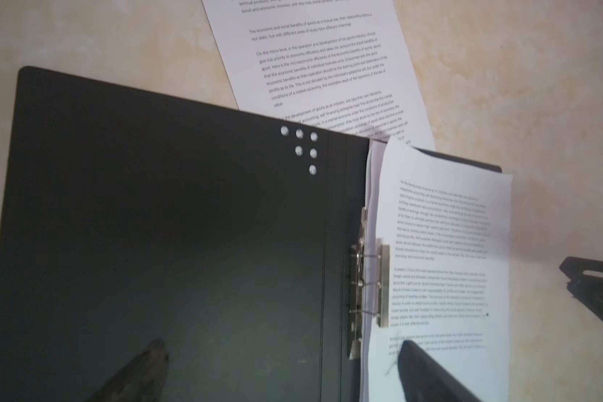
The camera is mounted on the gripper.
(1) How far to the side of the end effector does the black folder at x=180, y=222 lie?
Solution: 76 millimeters left
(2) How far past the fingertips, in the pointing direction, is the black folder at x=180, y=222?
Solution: 105 millimeters
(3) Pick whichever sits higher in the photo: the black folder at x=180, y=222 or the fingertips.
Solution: the black folder at x=180, y=222
